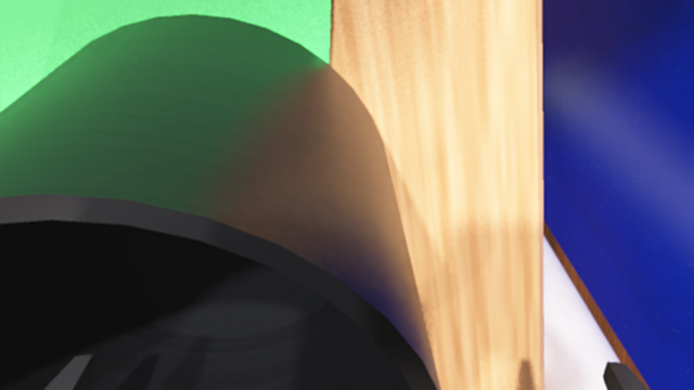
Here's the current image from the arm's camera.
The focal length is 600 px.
> Depth to point (639, 315), please. I need it in millimetres. Digits only.
624
> Which is closer: the mug located at (218, 176), point (675, 36)?
mug located at (218, 176)
> Which has the lower depth value, point (103, 8) or point (102, 211)?
point (102, 211)
> Which one is deeper in the image, point (529, 382) or point (58, 343)?
point (529, 382)
> depth of point (500, 49)
I need it in millimetres. Digits only.
140
